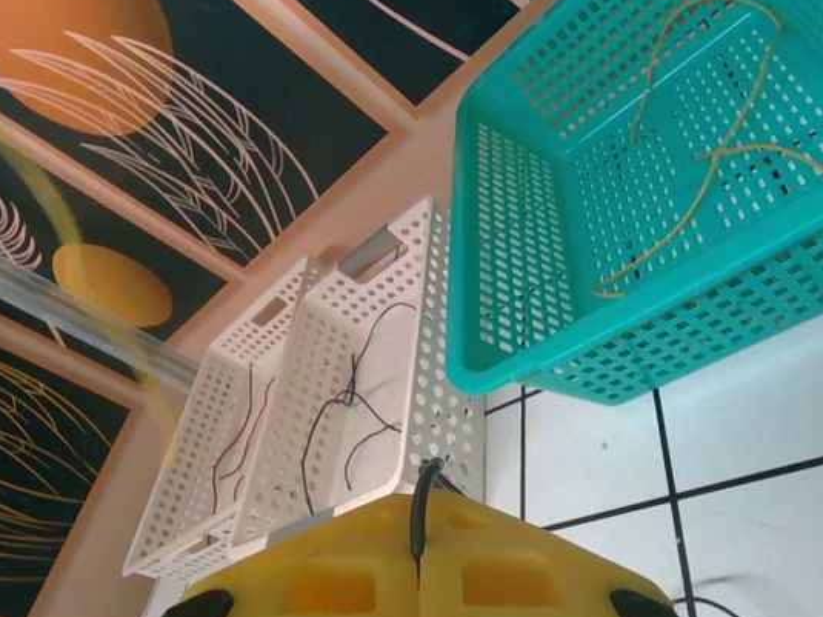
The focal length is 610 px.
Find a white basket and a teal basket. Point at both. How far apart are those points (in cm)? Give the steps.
White basket: pixel (182, 540), depth ≈ 56.8 cm
Teal basket: pixel (562, 202), depth ≈ 51.7 cm
Gap across the image ≈ 46.2 cm
Depth gap = 56.8 - 51.7 = 5.1 cm
Distance = sqrt(gap across the image^2 + depth gap^2) = sqrt(46.2^2 + 5.1^2) = 46.5 cm
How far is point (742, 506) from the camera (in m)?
0.283
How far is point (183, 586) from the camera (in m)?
0.707
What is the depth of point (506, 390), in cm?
45.6
